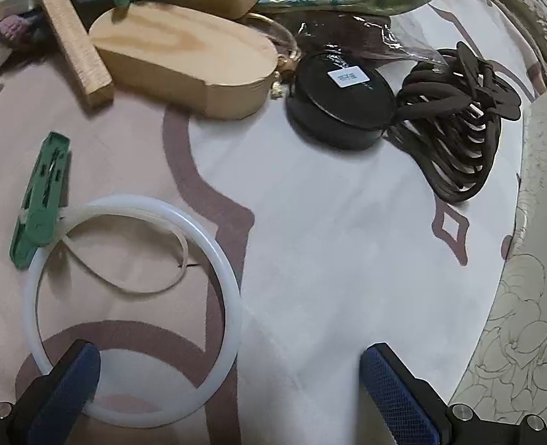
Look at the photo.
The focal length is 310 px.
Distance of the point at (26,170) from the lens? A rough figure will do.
96 millimetres.
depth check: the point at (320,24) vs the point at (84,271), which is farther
The point at (320,24).
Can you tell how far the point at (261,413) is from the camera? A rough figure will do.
90 millimetres.
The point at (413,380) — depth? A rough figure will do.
79 millimetres.
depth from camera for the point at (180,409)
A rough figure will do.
84 millimetres.
